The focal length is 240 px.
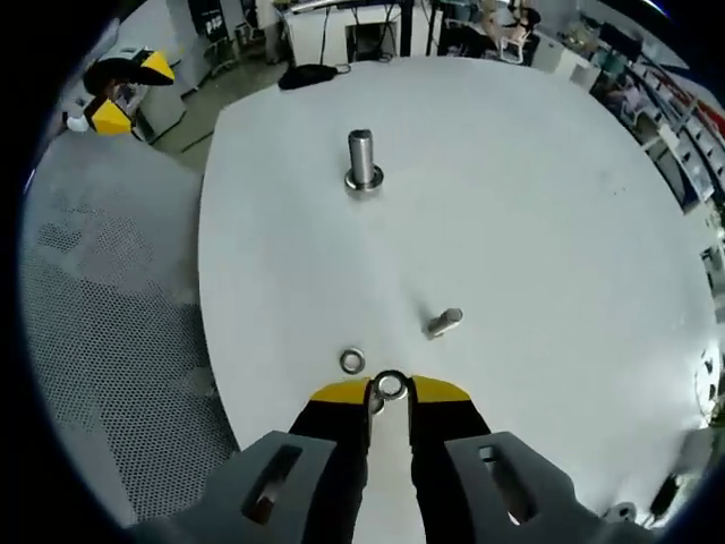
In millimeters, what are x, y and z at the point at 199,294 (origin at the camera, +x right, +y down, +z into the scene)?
(-191, 24, 201)

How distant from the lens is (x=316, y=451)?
50 mm

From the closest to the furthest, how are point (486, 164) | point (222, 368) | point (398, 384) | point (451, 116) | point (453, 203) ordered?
point (398, 384)
point (222, 368)
point (453, 203)
point (486, 164)
point (451, 116)

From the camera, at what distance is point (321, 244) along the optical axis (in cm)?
20.1

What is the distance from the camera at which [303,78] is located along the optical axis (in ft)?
1.02

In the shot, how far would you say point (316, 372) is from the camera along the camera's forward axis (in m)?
0.16

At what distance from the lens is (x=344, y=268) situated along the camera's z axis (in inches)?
7.60

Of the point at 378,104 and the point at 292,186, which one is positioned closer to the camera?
the point at 292,186

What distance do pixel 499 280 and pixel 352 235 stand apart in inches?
5.18

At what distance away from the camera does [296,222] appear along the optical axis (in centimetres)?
21.0

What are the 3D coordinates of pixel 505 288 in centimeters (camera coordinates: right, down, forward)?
(10.7, 1.4, 18.4)

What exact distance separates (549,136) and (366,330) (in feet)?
1.32

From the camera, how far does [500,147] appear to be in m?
0.25

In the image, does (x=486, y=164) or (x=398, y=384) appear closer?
(x=398, y=384)

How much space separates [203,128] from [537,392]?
9.358 ft

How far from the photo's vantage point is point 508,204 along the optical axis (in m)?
0.22

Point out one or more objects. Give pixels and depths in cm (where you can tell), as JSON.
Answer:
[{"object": "mesh chair", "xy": [103, 340]}, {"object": "thinner short stud", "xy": [444, 322], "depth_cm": 12.8}, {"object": "thick threaded stud", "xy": [361, 156], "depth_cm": 17.5}]

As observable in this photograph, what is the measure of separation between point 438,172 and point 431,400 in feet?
0.71
